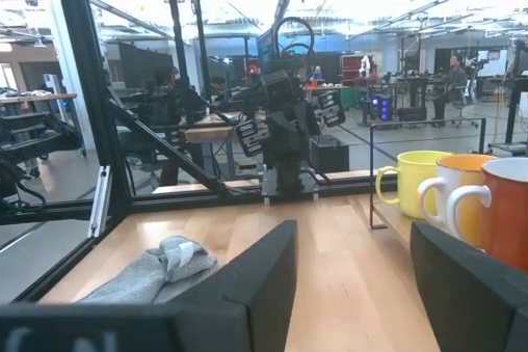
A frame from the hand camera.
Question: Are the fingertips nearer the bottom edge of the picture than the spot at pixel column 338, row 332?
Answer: No.

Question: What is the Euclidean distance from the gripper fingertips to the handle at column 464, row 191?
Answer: Approx. 26.1cm.

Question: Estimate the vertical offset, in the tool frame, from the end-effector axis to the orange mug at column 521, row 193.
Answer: 5.5cm down.

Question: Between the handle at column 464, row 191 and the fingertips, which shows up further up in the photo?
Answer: The handle at column 464, row 191.

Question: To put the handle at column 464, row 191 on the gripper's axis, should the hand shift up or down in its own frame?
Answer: Down.

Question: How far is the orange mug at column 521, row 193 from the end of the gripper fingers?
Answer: Approx. 26.0cm.

